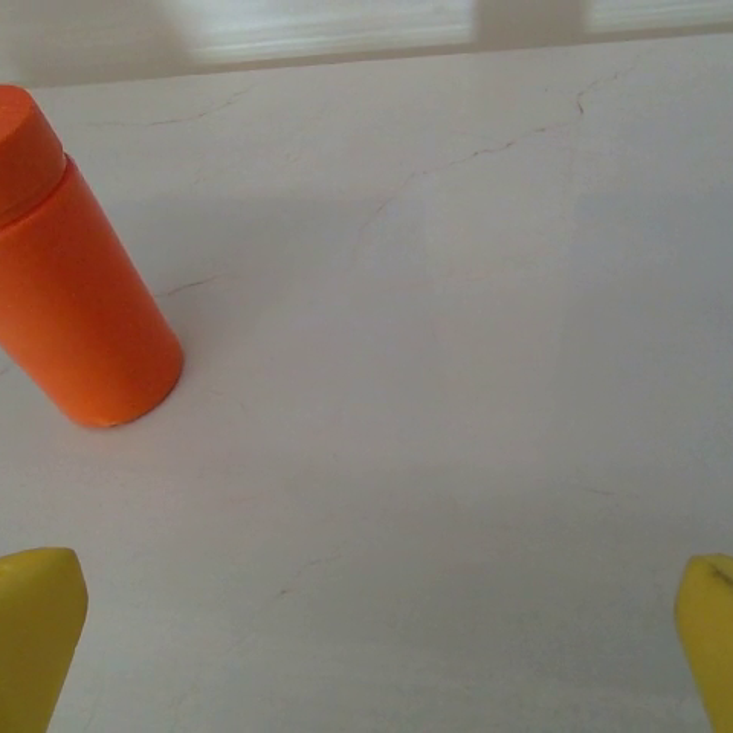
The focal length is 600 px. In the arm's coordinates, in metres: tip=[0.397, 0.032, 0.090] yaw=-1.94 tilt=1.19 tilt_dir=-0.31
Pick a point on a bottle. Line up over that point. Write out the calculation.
Bottle: pixel (38, 260)
Spot straight below the gripper: (422, 698)
Offset right in the image ≈ -0.099 m
Offset up in the image ≈ 0.099 m
Image right, in the arm's axes = (cos(yaw), sin(yaw)) = (cos(-1.94), sin(-1.94)) = (-0.361, -0.933)
Image up, in the arm's axes = (-sin(yaw), cos(yaw)) = (0.933, -0.361)
Move = offset right × image right + offset up × image up = -0.099 × (-0.361, -0.933) + 0.099 × (0.933, -0.361) = (0.128, 0.057) m
Goal = tip + move = (0.397, 0.032) + (0.128, 0.057) = (0.525, 0.089) m
Distance to move = √(0.128² + 0.057²) = 0.140 m
Lined up before moving (within 0.02 m)? 0.140 ≥ 0.02, so no
